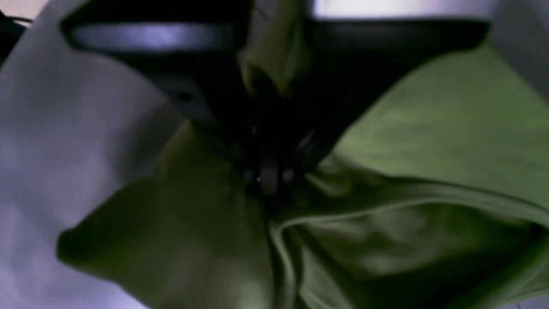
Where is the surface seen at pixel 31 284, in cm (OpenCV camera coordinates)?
(-15.3, 8.3, 13.6)

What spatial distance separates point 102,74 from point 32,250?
0.115 meters

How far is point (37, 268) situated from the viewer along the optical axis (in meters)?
0.135

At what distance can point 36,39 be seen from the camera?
122 millimetres

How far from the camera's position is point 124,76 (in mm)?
126

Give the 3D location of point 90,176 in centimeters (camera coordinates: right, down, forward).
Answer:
(-10.4, 1.3, 13.0)

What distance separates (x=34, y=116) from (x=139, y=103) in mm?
60

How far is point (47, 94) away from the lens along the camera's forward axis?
12.5 cm

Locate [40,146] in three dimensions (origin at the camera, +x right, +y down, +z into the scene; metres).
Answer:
(-0.132, -0.004, 0.128)

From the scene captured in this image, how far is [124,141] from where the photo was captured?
0.129 metres

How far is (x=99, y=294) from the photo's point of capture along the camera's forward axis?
0.449ft

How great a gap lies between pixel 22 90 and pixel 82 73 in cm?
3.9

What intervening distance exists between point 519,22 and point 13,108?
29.7 centimetres

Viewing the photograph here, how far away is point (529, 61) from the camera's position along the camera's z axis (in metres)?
0.126

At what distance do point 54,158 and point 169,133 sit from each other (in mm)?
65

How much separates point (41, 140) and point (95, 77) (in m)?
0.048

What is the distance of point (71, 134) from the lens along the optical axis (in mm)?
128

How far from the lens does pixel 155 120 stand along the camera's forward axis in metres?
0.128
